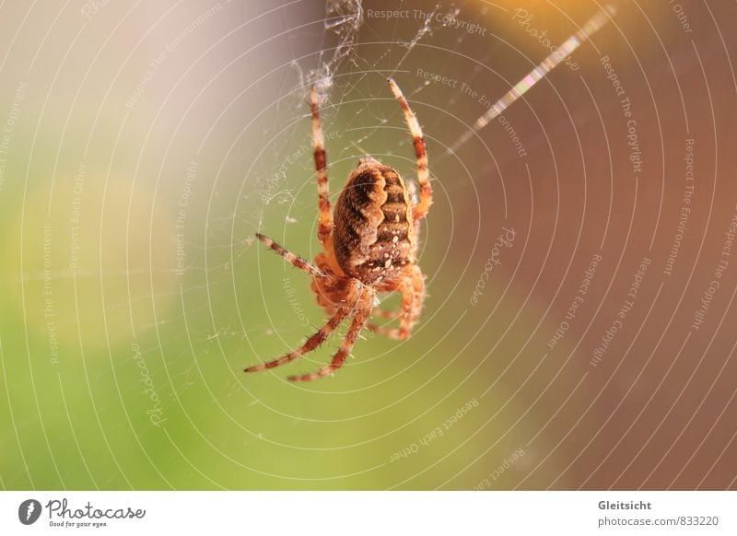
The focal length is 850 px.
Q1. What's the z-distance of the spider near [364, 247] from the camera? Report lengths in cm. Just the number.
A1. 7.5

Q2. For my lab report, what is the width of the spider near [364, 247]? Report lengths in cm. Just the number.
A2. 1.5

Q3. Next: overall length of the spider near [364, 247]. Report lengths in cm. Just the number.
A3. 2.7

